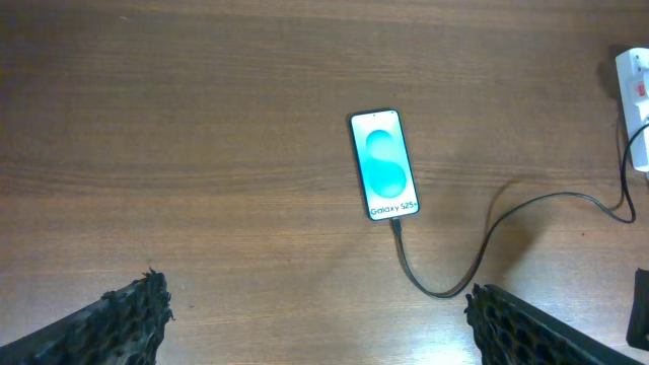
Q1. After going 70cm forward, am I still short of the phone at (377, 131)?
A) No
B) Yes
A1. A) No

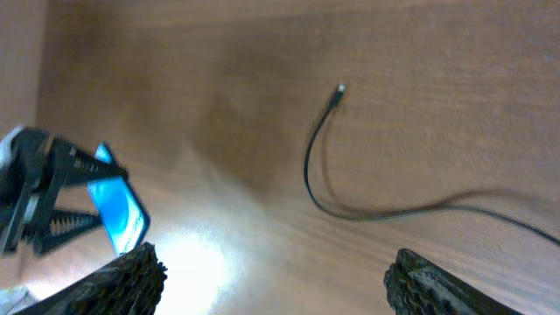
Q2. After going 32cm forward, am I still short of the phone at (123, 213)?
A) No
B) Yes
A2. A) No

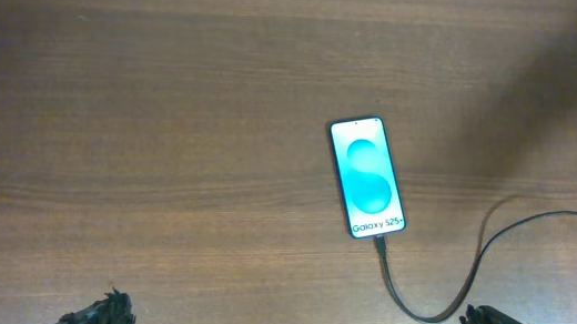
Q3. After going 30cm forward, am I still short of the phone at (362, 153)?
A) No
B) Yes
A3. B) Yes

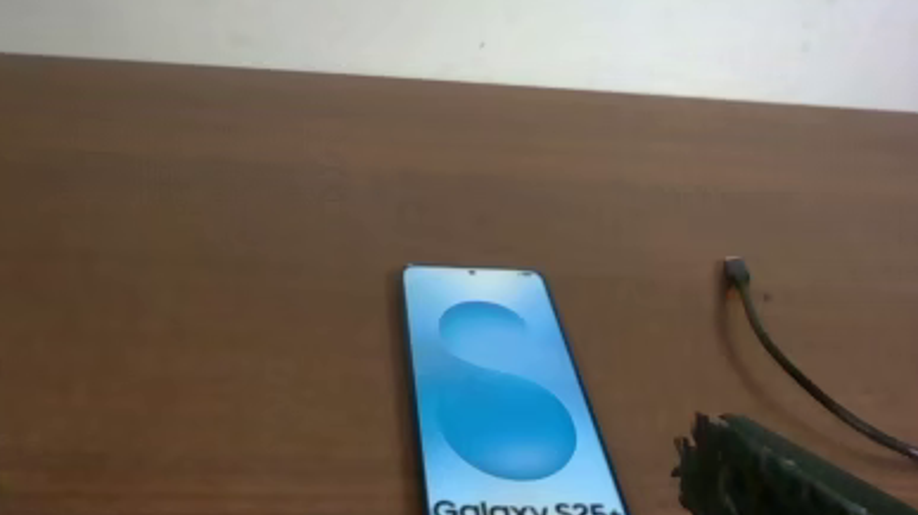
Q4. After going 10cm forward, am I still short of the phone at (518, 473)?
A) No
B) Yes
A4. B) Yes

